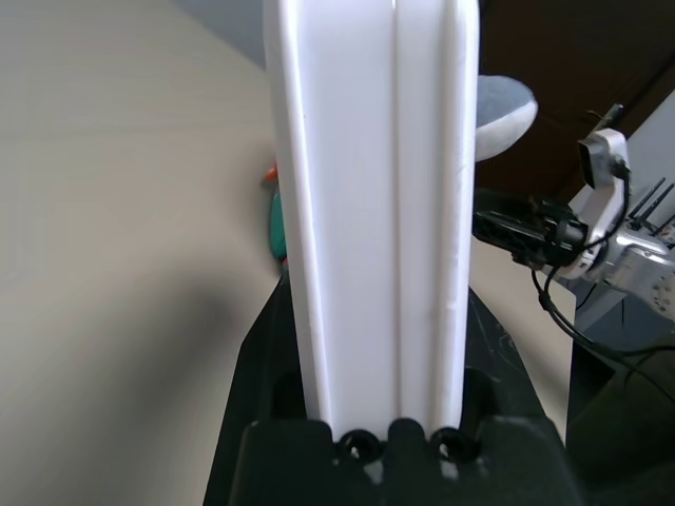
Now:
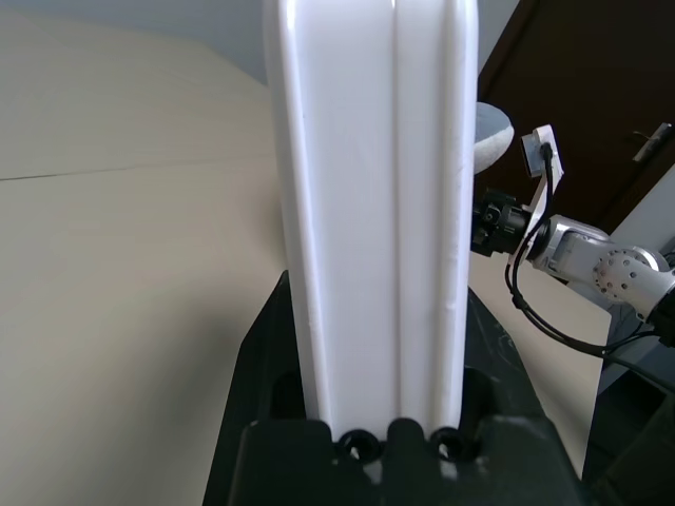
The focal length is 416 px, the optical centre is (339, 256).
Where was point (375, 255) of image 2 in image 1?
moved
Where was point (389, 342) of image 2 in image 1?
moved
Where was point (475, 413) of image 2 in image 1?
on the gripper
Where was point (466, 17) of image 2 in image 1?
on the gripper
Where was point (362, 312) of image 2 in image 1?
moved
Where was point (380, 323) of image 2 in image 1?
moved
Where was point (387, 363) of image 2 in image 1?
moved
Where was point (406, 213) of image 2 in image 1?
moved
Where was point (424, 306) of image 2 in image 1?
moved
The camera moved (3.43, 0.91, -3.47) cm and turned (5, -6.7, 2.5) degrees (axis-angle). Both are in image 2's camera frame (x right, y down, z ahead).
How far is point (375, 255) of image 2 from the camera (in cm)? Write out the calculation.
Same point in image 1: it moved, so can't triangulate
Estimated depth ≈ 6.2 cm
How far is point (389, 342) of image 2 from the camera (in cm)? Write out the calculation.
Same point in image 1: it moved, so can't triangulate
Estimated depth ≈ 6.6 cm
